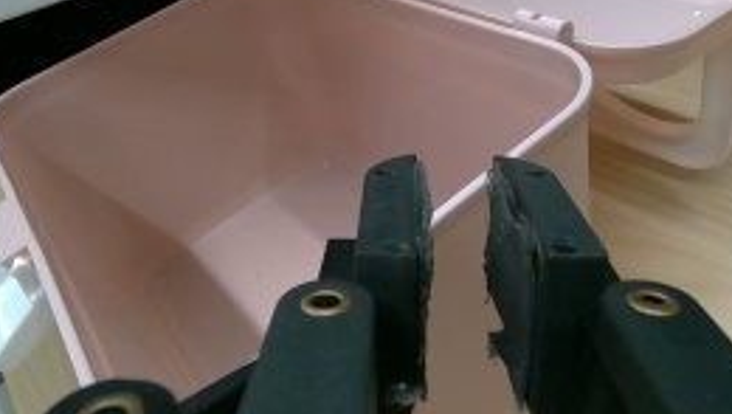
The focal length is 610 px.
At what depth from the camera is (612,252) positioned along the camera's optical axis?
0.907 ft

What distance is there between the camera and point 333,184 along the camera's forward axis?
358mm

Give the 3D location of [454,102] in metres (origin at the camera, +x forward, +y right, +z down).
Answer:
(0.243, 0.036, -0.042)

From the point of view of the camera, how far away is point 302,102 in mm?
352

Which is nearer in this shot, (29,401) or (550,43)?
(550,43)

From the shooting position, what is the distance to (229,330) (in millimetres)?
304

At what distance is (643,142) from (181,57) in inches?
9.13

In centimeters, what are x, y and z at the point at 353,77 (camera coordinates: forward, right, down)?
(30.3, -0.6, -6.5)

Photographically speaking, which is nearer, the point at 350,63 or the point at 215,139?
the point at 350,63

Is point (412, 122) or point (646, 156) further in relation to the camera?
point (646, 156)

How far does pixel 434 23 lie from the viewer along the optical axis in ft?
0.733

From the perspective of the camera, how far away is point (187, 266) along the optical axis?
1.129 ft

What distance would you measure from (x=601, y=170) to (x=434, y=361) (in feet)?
0.600

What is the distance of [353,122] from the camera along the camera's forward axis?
333mm

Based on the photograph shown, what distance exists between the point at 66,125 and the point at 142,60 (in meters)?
0.046

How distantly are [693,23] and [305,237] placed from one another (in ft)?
0.700

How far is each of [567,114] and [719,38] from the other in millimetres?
87

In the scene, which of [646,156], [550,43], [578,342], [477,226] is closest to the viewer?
[578,342]

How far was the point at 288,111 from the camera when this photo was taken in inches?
13.92

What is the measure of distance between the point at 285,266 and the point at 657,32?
0.208 meters

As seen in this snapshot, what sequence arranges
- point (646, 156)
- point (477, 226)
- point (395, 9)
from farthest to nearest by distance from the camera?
point (646, 156), point (395, 9), point (477, 226)

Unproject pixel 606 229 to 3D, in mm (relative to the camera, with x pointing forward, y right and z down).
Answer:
(287, 115, 11)

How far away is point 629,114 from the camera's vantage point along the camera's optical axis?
0.294 m
